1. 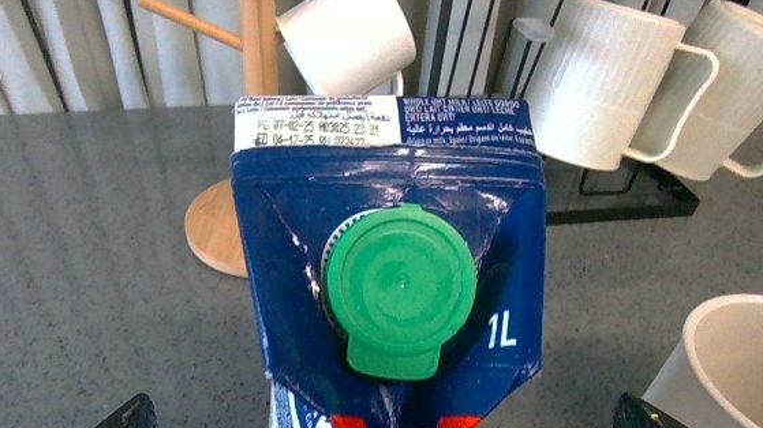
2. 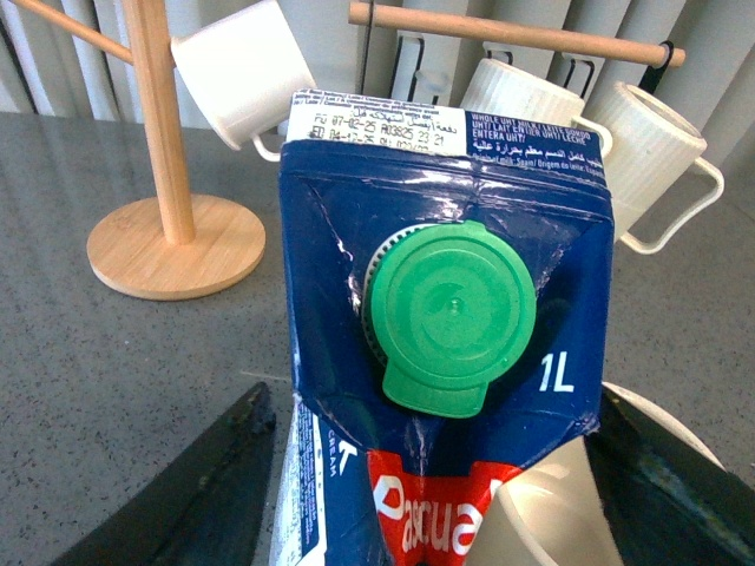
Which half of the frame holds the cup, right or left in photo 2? Left.
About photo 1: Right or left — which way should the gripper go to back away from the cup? Left.
